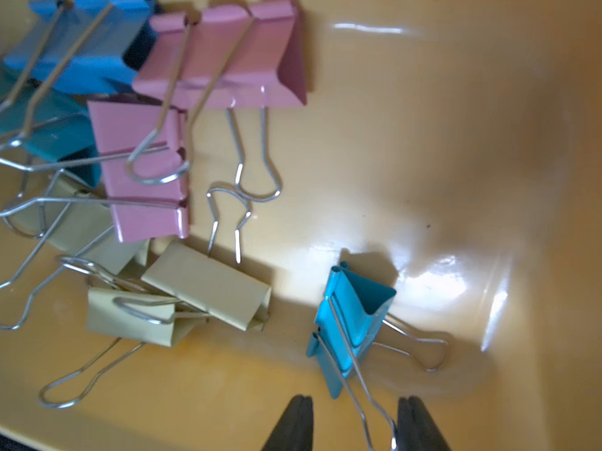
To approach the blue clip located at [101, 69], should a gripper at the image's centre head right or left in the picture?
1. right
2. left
2
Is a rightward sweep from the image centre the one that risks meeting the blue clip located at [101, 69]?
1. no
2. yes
1
